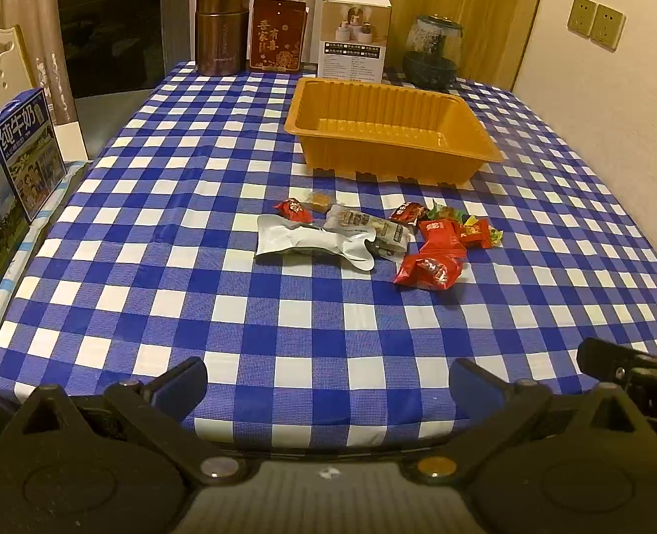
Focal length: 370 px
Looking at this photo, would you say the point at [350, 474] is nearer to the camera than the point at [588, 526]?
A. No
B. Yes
A
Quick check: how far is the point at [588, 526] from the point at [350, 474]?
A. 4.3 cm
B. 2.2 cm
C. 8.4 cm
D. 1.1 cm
A
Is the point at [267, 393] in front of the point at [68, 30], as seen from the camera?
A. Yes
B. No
A
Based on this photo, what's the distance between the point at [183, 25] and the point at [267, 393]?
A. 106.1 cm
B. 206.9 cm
A
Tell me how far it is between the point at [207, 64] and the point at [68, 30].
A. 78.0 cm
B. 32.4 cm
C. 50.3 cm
C
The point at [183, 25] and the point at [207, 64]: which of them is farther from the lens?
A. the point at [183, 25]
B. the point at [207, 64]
A
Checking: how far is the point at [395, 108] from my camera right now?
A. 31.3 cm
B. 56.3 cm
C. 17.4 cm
B
